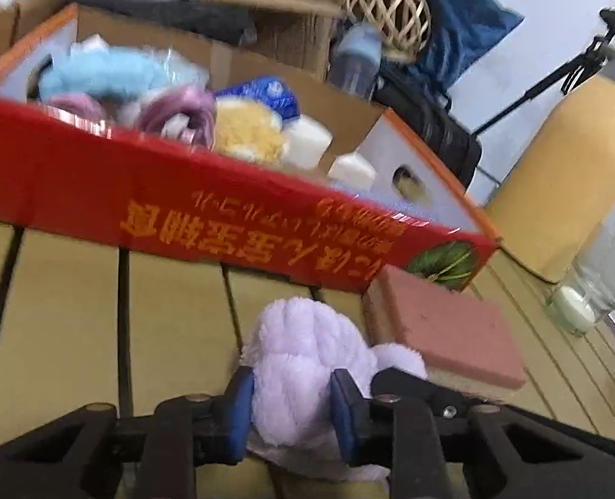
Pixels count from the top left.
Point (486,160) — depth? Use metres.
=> 1.331 m
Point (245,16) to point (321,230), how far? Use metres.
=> 0.305 m
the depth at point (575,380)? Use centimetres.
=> 35.4 cm
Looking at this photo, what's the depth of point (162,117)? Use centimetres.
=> 23.9 cm
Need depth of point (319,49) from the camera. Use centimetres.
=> 59.5 cm
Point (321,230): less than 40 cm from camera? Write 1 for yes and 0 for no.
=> 1
